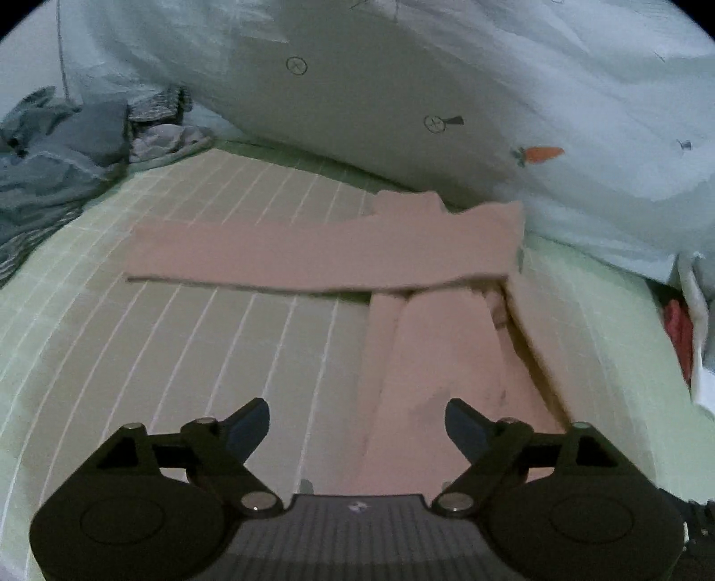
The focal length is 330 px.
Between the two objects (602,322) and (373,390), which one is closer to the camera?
(373,390)

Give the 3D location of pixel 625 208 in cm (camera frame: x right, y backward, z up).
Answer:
(40.8, -37.3, 17.1)

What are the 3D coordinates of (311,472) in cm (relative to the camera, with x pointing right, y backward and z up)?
(-3.5, -20.4, -10.4)

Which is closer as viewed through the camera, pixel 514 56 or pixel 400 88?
pixel 514 56

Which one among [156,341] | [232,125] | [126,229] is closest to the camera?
[156,341]

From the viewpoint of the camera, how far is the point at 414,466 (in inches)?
8.55

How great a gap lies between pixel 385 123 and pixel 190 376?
36.4 cm

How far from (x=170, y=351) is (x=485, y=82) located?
0.414 m

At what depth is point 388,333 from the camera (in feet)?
0.950

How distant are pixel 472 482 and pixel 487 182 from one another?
1.427 feet

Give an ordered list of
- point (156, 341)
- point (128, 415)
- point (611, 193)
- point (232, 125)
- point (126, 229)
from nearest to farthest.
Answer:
point (128, 415), point (156, 341), point (126, 229), point (611, 193), point (232, 125)

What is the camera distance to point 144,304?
25.5 centimetres

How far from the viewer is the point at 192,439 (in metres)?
0.080

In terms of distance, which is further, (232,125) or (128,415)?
(232,125)

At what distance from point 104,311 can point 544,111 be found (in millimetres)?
514

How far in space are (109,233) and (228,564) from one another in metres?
0.408

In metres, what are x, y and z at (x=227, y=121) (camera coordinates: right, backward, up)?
(-0.230, -0.451, 0.333)

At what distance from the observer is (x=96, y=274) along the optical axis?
0.260m

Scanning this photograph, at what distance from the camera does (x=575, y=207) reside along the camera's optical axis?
0.404 meters

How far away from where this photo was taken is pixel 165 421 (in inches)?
7.83

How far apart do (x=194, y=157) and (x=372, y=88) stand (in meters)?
0.306

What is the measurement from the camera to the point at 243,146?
479mm

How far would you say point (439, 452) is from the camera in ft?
0.743
